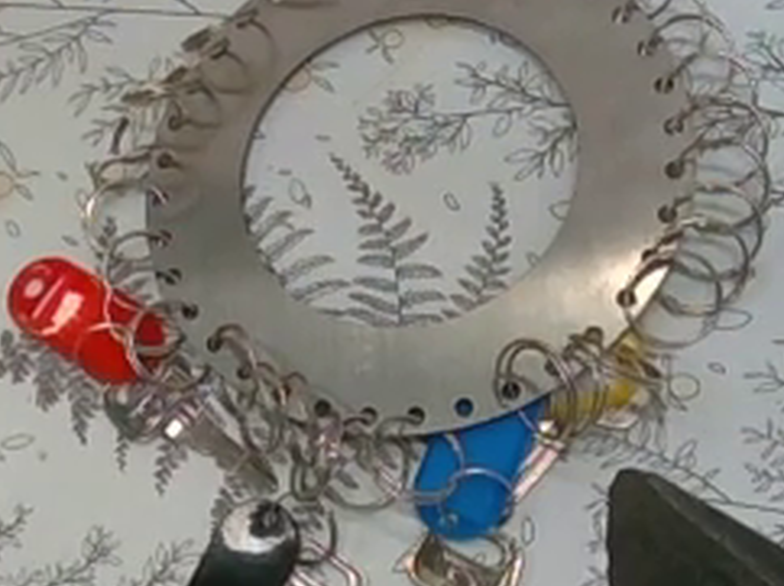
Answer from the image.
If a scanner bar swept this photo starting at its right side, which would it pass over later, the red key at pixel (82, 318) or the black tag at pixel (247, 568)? the red key
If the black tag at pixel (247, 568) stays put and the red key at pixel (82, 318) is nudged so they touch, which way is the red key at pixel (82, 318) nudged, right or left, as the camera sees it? right
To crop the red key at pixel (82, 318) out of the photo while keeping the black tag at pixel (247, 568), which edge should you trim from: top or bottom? top
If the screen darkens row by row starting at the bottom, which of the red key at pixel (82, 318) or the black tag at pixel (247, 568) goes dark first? the black tag
